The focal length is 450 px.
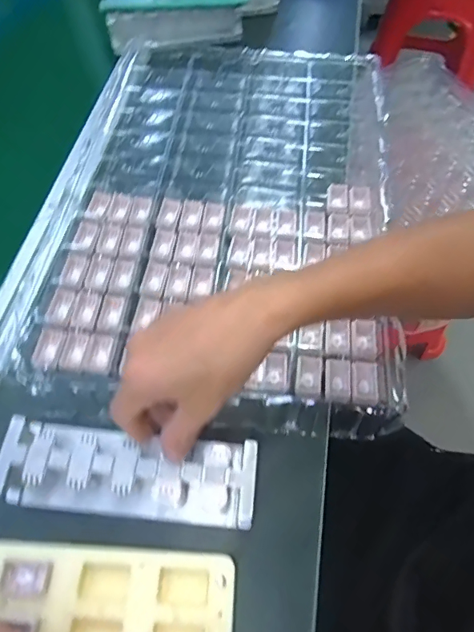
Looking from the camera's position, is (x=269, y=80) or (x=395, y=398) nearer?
(x=395, y=398)

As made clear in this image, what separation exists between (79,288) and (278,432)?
0.769ft

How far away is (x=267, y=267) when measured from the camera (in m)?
0.45

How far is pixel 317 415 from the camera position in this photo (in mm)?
387

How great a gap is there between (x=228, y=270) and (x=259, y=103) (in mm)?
277

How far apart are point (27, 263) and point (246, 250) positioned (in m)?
0.23

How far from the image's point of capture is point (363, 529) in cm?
49.0

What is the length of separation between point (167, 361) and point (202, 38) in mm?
574

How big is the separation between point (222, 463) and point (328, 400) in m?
0.11

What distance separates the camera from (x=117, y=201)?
0.49m

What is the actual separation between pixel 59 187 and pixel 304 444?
39.1cm

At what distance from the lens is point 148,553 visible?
0.33 m

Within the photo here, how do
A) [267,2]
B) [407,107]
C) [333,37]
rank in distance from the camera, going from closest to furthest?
[267,2] → [407,107] → [333,37]

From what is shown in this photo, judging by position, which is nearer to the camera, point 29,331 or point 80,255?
point 29,331

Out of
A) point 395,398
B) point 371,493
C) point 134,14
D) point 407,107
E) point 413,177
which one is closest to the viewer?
point 395,398

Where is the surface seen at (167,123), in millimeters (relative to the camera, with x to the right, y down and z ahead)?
(-88, -245, 561)

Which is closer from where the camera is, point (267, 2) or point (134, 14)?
point (134, 14)

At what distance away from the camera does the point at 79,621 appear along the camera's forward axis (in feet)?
1.03

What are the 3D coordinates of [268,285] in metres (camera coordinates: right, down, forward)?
(0.020, -0.019, 0.282)

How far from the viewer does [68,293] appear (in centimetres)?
43.6

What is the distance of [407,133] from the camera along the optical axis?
2.689 ft

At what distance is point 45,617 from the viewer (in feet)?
1.01

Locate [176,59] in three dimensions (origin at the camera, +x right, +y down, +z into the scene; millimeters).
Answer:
(-88, -372, 635)
